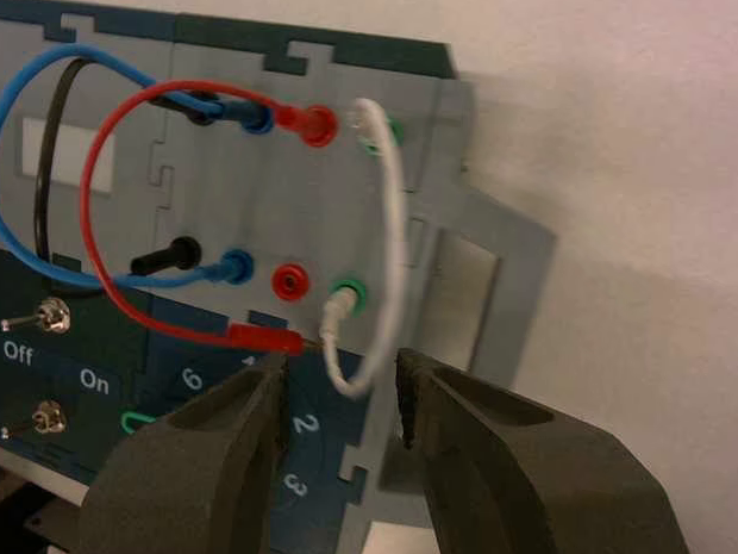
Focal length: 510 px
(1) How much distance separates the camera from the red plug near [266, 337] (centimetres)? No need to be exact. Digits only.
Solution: 17
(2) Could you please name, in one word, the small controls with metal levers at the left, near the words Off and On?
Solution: Switches
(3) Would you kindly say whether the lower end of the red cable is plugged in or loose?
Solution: Loose, not plugged in.
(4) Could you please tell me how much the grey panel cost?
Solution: Can't tell from the photo.
